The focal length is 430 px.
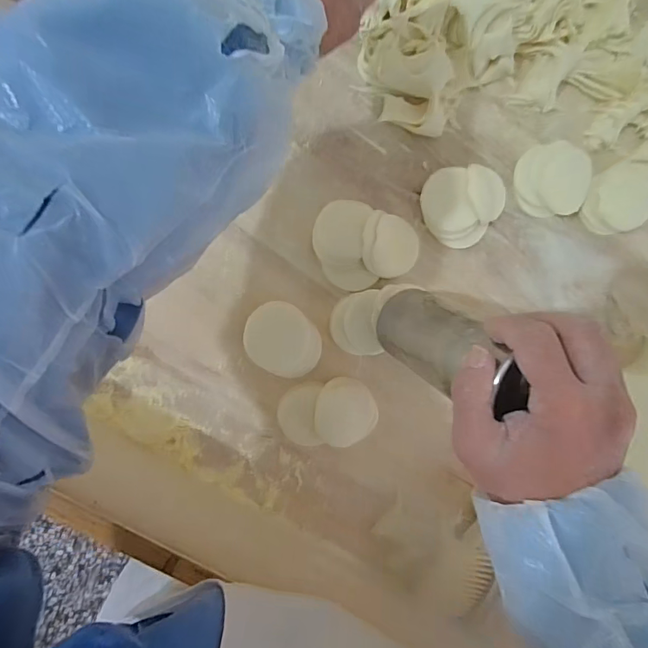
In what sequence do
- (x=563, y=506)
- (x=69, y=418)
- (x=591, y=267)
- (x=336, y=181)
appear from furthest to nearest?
(x=591, y=267) > (x=336, y=181) > (x=563, y=506) > (x=69, y=418)

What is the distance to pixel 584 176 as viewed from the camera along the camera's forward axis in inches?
16.65

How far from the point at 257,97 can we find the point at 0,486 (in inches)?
6.59

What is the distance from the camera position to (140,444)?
0.396 metres

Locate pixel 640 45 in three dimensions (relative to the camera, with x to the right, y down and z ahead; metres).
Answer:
(0.311, -0.274, 0.428)

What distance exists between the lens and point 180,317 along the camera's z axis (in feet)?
1.305

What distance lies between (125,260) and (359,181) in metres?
0.297

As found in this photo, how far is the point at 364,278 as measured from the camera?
0.407 meters

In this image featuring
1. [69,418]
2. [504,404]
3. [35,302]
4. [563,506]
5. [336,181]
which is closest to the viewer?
[35,302]

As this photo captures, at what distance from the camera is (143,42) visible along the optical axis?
15.0 centimetres

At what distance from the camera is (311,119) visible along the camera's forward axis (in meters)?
0.393

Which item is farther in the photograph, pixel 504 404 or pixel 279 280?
pixel 279 280

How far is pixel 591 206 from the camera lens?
0.432 metres

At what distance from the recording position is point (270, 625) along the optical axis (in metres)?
0.233

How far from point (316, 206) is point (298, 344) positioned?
0.422 ft

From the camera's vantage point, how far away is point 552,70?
1.326 ft

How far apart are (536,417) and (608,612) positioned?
8.5 centimetres

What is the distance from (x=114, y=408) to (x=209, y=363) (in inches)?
3.70

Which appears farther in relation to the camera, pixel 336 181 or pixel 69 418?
pixel 336 181

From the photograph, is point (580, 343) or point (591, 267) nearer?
point (580, 343)

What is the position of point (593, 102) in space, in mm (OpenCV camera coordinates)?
(265, -218, 427)

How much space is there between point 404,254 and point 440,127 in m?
0.121

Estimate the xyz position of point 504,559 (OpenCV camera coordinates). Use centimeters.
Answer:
(8.8, 11.5, 21.2)
